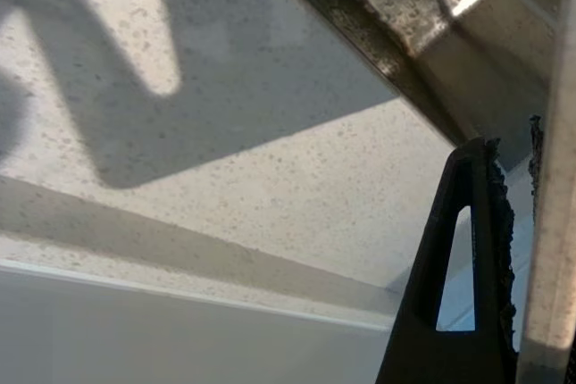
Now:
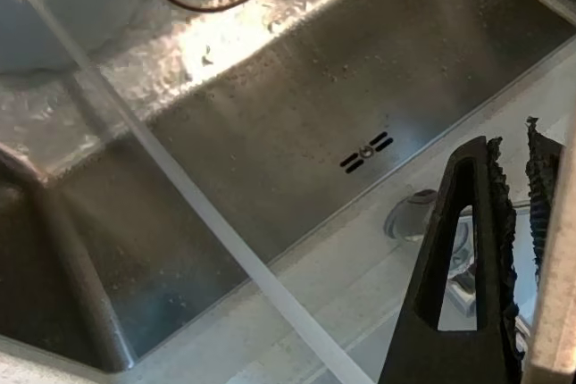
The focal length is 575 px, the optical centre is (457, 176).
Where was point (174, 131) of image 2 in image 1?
[498, 8]
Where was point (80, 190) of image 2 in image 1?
[436, 60]
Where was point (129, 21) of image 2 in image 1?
out of view
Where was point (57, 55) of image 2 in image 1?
out of view
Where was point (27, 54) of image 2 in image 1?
out of view
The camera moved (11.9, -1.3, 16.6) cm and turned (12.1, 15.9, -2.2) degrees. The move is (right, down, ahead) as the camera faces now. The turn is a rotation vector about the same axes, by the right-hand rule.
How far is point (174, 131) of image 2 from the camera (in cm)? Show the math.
Same point in image 1: (498, 8)
Lens distortion: small
With the camera's turn undone = (498, 8) rotated by (-12.1, -15.9, 2.2) degrees = (342, 131)
Parallax in x = 342 − 174 = 168 px
Pixels from centre = 342 − 457 = -115 px
Depth = (focal length × move right − pixels from centre × move ahead) / parallax = (575 × 11.9 − (-115) × 16.6) / 168 = (6842.5 − (-1909)) / 168 = 8751.5 / 168 = 52.1 cm
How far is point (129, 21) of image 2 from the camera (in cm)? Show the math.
Same point in image 1: out of view, so can't triangulate
Estimated depth ≈ 46.5 cm
